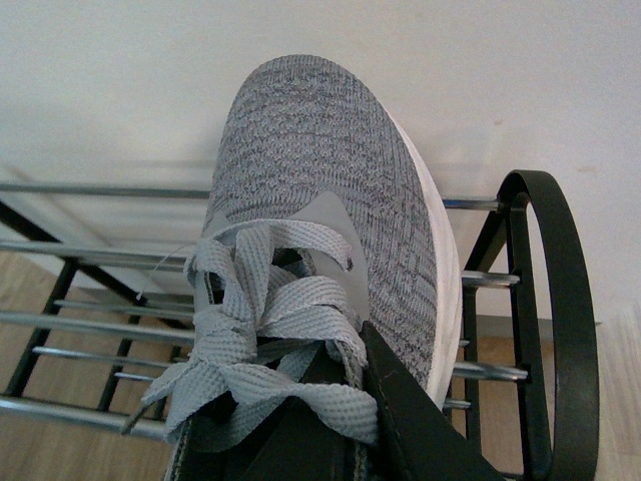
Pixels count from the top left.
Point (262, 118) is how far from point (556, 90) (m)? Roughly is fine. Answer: Roughly 0.20 m
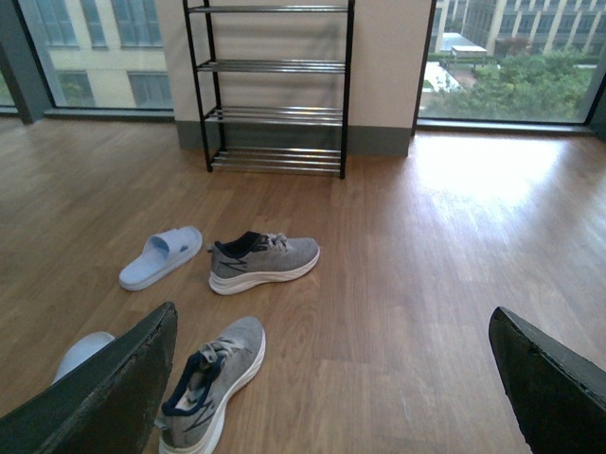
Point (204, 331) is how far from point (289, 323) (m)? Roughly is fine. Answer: Roughly 0.17 m
